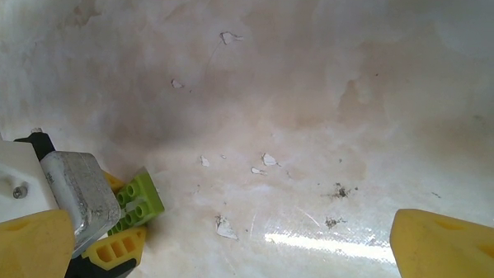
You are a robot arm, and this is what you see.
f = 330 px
How far is the small green lego at column 139, row 200 in front of your fingers, counting only the gripper's forward direction?
A: 2.8 inches B: 1.8 inches C: 4.3 inches D: 6.7 inches
Answer: C
If the gripper were to line up with the small green lego at column 139, row 200, would it shift left or right?
A: left B: right
Answer: A
